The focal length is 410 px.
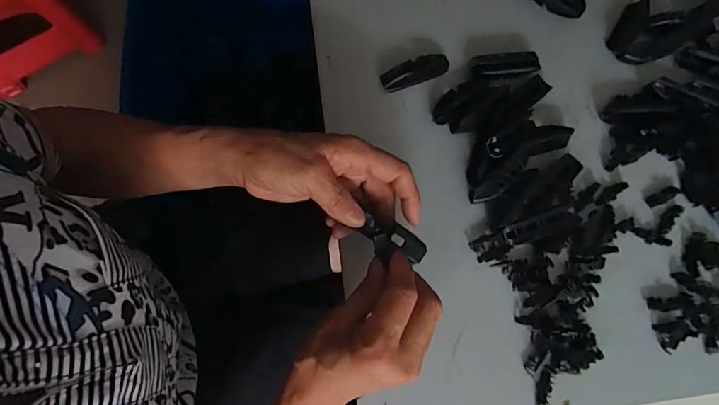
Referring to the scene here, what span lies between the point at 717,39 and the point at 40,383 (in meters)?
0.634

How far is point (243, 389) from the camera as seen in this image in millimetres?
432

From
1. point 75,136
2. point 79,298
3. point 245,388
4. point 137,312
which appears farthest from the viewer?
point 245,388

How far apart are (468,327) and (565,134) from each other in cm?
20.5

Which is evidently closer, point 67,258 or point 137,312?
point 67,258

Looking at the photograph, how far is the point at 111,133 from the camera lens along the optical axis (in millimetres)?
345

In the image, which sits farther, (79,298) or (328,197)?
(328,197)

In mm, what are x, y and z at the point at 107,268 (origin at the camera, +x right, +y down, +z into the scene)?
(-147, 38, 241)

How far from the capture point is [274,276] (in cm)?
49.1

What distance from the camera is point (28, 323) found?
202mm

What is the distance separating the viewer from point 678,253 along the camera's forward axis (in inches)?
15.17

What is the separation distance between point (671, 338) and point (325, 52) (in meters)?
0.419

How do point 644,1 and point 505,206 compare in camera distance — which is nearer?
point 505,206

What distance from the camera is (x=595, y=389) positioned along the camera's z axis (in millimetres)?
352

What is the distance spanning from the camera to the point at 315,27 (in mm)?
451

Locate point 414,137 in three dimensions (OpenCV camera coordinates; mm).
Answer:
(55, -66, 416)

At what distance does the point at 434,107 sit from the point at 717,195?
0.278m

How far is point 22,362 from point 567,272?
0.392 m

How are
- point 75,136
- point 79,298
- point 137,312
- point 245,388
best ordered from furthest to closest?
point 245,388 > point 75,136 > point 137,312 > point 79,298

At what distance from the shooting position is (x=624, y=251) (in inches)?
15.09

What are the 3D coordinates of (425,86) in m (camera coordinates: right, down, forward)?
(0.068, -0.119, 0.426)

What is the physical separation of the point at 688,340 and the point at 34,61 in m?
1.334

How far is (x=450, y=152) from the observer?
1.338ft
